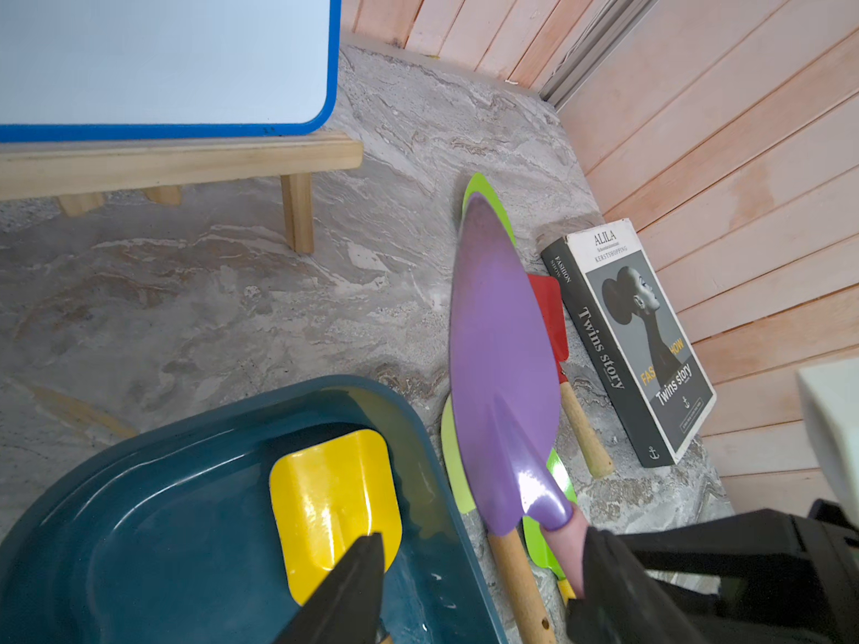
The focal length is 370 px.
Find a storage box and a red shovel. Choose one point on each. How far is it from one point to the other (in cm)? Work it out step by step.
Storage box: at (656, 382), depth ≈ 43.9 cm
Red shovel: at (546, 286), depth ≈ 41.0 cm
Offset across the image ≈ 17.1 cm
Depth offset = 43.9 − 41.0 = 2.9 cm
Straight-line distance = √(offset across the image² + depth offset²) = √(17.1² + 2.9²) = 17.3 cm
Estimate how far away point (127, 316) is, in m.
0.202
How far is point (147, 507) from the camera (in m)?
0.181
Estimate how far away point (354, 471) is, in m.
0.223
